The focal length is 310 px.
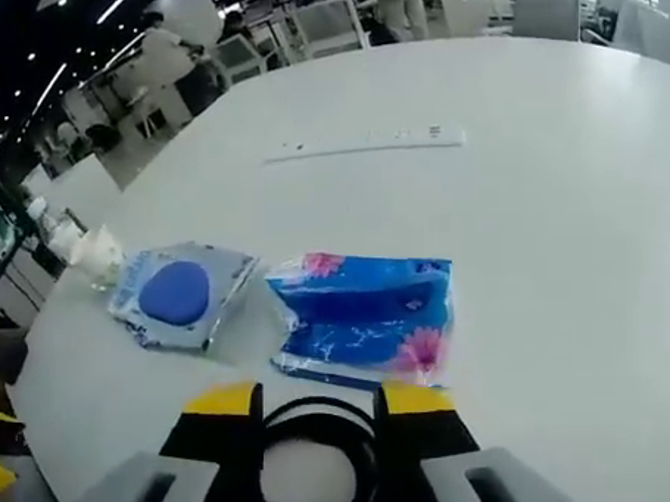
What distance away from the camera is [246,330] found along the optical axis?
0.843 feet

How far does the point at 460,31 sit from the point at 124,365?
9.852 ft

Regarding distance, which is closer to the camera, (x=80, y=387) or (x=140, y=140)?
(x=80, y=387)

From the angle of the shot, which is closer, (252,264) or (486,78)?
(252,264)

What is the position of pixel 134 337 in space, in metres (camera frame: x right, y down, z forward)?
(-0.221, 0.097, 0.284)

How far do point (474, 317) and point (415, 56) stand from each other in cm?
65.9

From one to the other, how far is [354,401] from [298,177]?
0.949 feet

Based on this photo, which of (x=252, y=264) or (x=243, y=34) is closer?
(x=252, y=264)

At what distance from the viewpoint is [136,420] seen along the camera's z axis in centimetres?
21.8

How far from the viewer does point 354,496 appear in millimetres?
146

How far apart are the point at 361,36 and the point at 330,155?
77.44 inches

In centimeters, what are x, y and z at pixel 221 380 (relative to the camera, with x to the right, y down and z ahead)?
(-9.2, 10.7, 22.9)

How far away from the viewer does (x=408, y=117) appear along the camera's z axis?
1.370 feet

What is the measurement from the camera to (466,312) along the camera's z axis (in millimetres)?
208

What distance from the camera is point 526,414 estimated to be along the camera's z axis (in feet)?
0.478

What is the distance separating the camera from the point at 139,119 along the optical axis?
3.969m

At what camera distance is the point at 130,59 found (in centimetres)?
349.7

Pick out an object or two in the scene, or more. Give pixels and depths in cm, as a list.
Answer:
- blue flowered packet [367,314]: 21.1 cm
- long white power strip [367,142]: 40.0 cm
